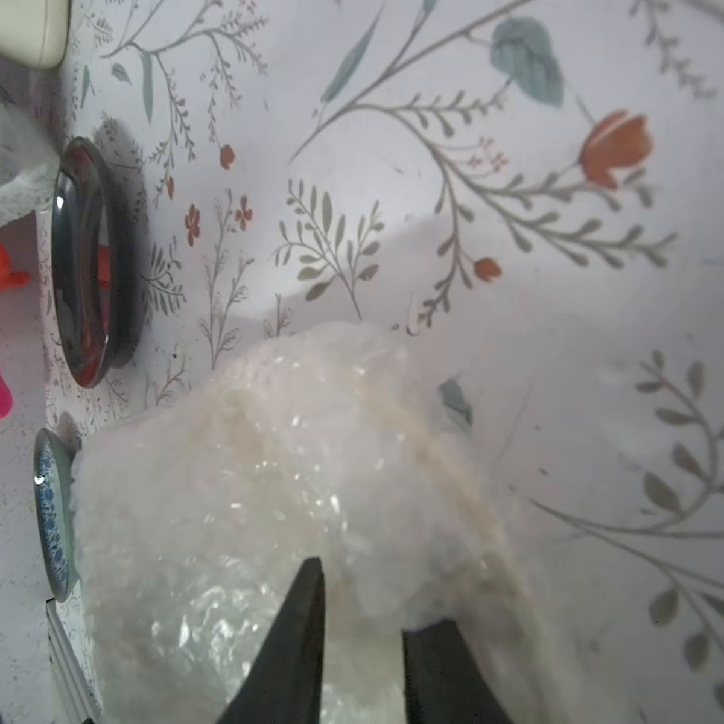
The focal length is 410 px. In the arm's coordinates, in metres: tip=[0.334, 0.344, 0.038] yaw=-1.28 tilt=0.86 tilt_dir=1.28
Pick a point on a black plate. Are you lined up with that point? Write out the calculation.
Black plate: at (93, 310)
Spot straight below the gripper: (421, 553)
Offset right in the image ≈ -0.256 m
Offset up in the image ≈ 0.071 m
Image right, in the arm's axes = (cos(yaw), sin(yaw)) = (cos(-1.28), sin(-1.28)) = (0.287, -0.958)
Image up, in the arm's axes = (-sin(yaw), cos(yaw)) = (0.958, 0.287)
Move = offset right × image right + offset up × image up = -0.256 × (0.287, -0.958) + 0.071 × (0.958, 0.287) = (-0.005, 0.266) m
Goal = tip + move = (0.334, 0.344) + (-0.005, 0.266) = (0.329, 0.610) m
Distance to move = √((-0.005)² + 0.266²) = 0.266 m
Lined up (within 0.02 m)? 0.266 ≥ 0.02, so no
